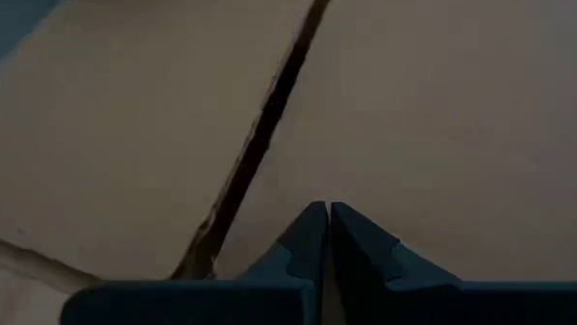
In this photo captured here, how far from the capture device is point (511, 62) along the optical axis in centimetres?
12.5

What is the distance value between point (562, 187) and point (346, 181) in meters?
0.073

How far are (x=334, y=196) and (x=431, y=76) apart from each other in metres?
0.066

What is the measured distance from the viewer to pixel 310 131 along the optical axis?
0.125m

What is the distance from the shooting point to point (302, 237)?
7.4 centimetres

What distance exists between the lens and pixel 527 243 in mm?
99

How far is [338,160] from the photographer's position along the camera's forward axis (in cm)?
11.9

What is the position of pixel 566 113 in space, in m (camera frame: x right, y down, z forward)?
(0.104, -0.018, 0.113)

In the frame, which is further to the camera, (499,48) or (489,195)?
(499,48)

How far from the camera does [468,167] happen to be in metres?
0.110

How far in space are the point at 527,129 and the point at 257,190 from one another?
0.340 feet

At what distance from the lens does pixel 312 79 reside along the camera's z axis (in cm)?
13.5

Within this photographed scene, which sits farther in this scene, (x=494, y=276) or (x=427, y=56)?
(x=427, y=56)

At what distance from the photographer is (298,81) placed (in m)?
0.135

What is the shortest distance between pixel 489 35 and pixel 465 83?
0.029 meters

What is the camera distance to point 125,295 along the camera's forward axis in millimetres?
33

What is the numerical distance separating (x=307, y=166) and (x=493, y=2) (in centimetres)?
11.6

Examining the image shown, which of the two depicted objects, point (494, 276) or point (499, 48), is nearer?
point (494, 276)

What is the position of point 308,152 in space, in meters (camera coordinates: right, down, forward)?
(0.008, -0.004, 0.122)

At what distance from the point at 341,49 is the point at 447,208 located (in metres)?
0.081

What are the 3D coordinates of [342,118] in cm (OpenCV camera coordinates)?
(2.2, -1.8, 12.5)
